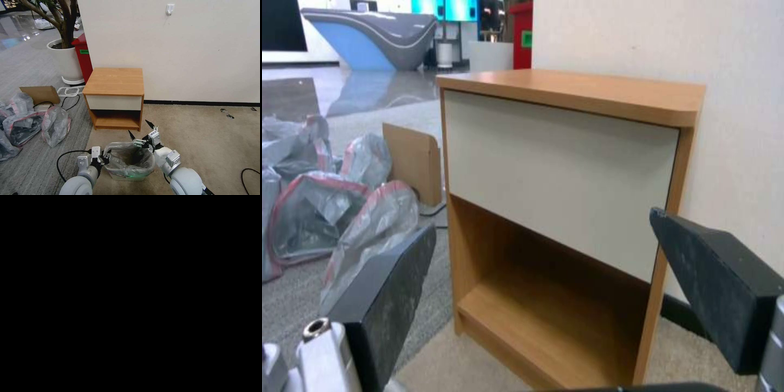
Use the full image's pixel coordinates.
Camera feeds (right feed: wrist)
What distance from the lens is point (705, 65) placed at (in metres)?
0.543

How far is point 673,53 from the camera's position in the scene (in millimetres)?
569

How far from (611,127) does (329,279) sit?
2.416 feet

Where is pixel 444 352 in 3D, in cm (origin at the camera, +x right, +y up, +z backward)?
(-17.8, -26.6, -60.1)

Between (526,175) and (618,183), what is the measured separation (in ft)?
0.467

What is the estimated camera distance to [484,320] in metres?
0.585

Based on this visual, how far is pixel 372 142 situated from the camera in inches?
43.50

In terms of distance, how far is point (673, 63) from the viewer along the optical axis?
0.574 meters

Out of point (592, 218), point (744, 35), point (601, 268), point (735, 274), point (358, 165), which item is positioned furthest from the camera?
point (358, 165)

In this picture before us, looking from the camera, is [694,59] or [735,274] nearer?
[735,274]

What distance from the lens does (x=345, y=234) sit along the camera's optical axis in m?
0.742

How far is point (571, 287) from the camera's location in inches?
26.47

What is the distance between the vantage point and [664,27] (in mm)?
567

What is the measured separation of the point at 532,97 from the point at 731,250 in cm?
29.7

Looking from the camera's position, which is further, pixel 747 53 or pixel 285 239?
pixel 285 239

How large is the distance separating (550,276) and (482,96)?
413 millimetres

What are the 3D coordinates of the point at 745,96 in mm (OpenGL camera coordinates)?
(443, 150, -522)
